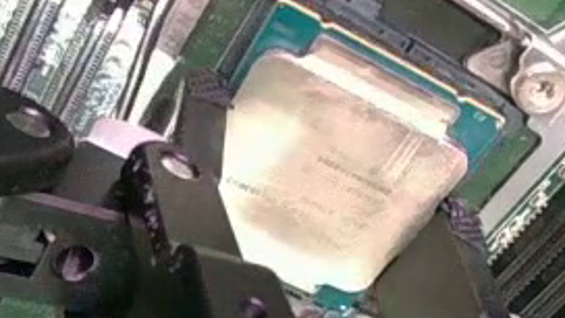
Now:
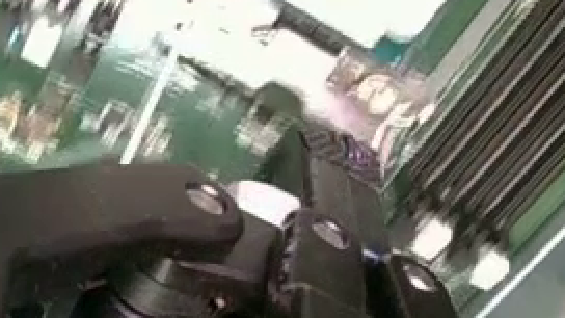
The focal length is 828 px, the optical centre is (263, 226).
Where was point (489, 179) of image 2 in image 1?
out of view
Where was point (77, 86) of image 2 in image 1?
out of view
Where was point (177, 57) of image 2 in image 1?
hidden
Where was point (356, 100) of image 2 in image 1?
out of view
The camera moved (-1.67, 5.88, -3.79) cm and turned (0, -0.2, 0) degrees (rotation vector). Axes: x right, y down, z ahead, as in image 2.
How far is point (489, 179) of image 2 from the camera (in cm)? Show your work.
In image 1: out of view, so can't triangulate
Depth ≈ 23.1 cm
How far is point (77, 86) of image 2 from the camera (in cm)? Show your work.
In image 1: out of view, so can't triangulate
Depth ≈ 22.1 cm
